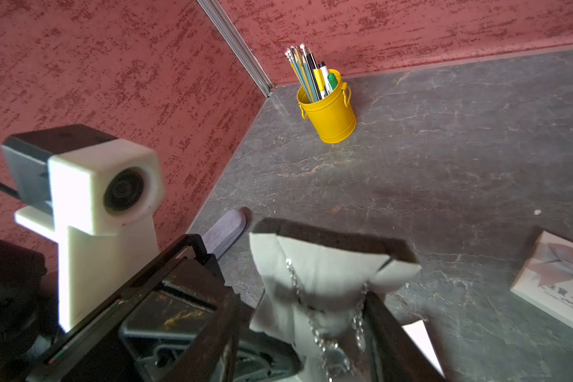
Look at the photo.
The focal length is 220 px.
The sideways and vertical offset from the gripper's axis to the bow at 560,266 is 27 centimetres right and 9 centimetres down.
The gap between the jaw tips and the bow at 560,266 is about 31 centimetres.
